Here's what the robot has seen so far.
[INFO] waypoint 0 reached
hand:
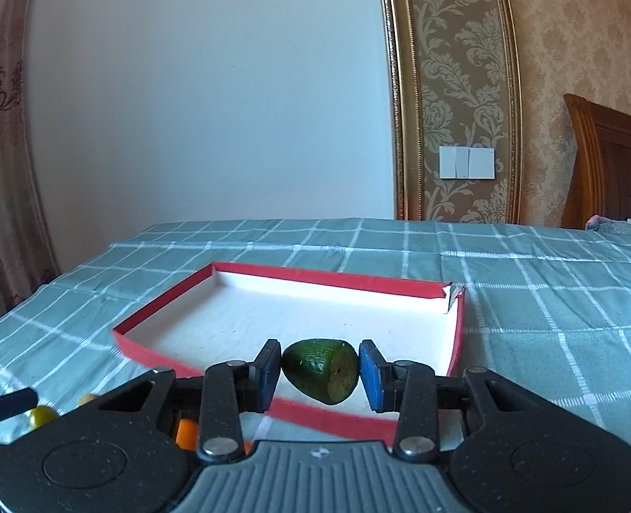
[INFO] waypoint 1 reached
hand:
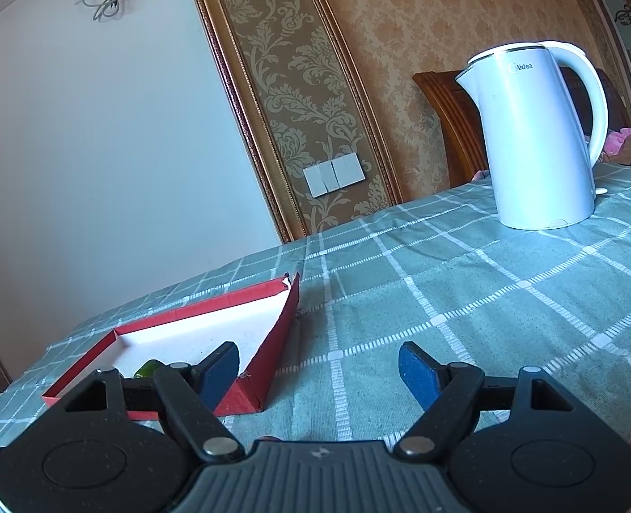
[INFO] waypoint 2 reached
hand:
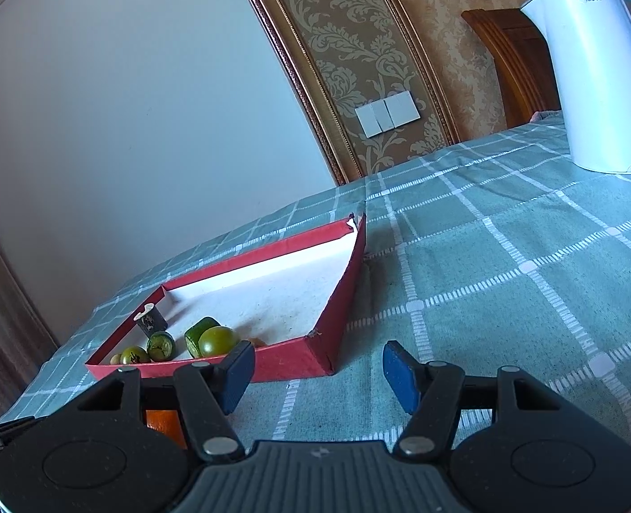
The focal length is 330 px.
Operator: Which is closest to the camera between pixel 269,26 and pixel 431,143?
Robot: pixel 269,26
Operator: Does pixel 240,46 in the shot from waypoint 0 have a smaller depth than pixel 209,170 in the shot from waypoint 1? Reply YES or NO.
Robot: YES
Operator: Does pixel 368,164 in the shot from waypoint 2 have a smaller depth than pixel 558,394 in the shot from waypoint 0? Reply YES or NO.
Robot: NO
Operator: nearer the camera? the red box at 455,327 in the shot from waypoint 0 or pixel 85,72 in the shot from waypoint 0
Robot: the red box at 455,327 in the shot from waypoint 0
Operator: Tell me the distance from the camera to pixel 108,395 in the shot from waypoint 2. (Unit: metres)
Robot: about 0.070 metres
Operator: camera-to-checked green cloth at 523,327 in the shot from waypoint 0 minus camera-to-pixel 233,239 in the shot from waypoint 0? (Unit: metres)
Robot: about -0.346 metres
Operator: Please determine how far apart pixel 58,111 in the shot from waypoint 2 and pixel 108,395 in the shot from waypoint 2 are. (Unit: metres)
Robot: about 1.227 metres
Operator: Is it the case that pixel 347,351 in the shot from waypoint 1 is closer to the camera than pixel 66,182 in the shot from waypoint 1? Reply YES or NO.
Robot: YES
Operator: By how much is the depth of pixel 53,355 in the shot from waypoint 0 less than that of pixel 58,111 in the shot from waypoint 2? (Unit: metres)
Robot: 0.496 metres
